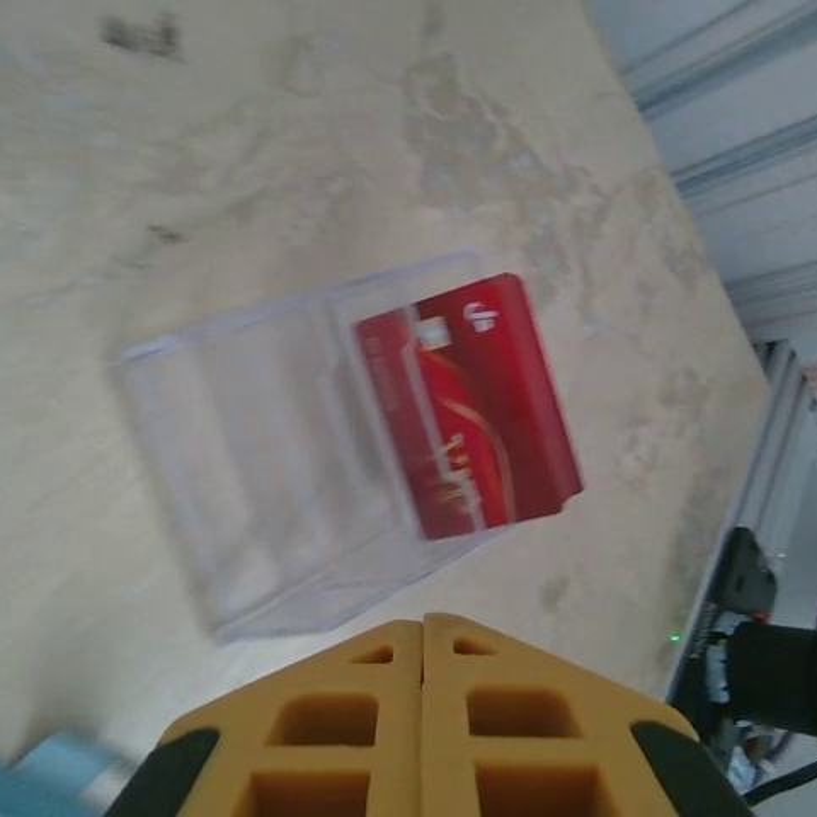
**Question:** Camera-to-red credit card range? I need it in cm. Number only.
**Answer:** 23.5

**Question:** How broad is the red credit card? I need it in cm. Number only.
**Answer:** 6.2

